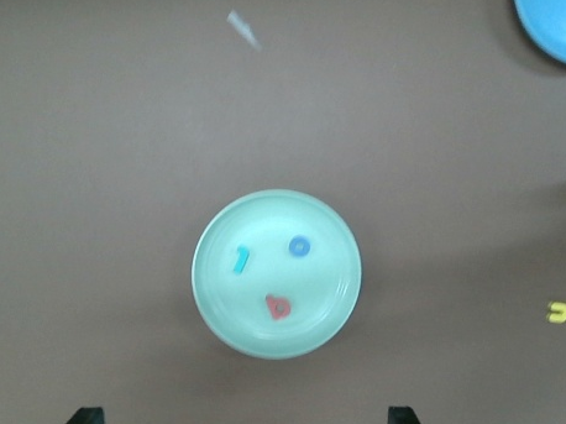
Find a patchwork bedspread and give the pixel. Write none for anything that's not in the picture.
none
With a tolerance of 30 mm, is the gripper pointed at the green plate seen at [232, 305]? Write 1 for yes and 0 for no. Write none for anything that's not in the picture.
0
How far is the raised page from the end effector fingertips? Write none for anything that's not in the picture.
none
